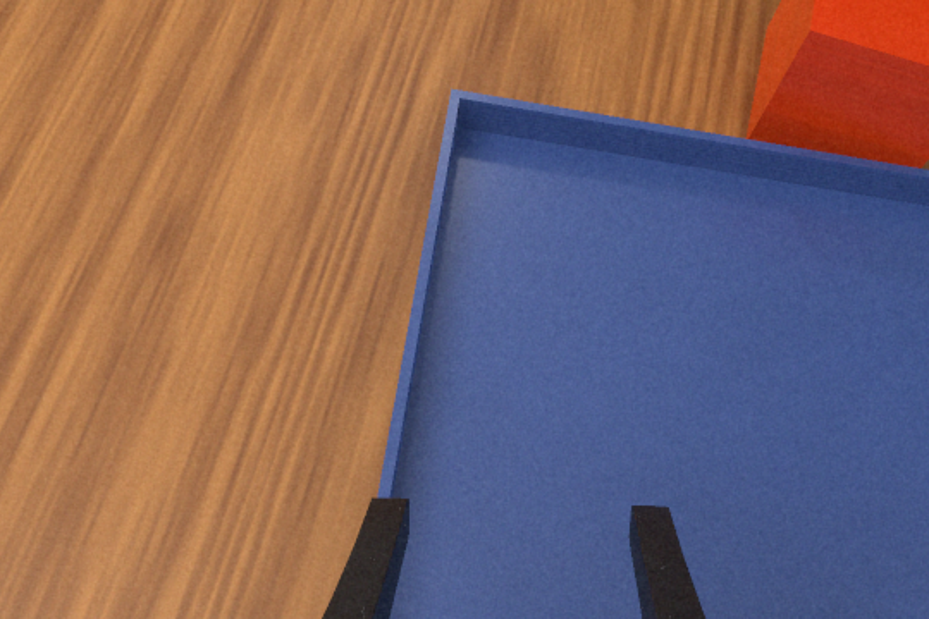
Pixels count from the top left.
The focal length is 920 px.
I need to move sideways to line up with the cube, and the move is 10.0 cm right.
The hand is nearer to either point (x=876, y=425) or the tray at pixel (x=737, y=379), and that one is the tray.
For the fingers to line up with point (x=606, y=413), the hand should shift 2.2 cm right.
In the camera picture, the vertical way to aim at the cube is up.
Measured along the approach axis, the fingertips are short of the cube by 13.1 cm.
To be level with point (x=606, y=413), the gripper must still advance 9.1 cm.
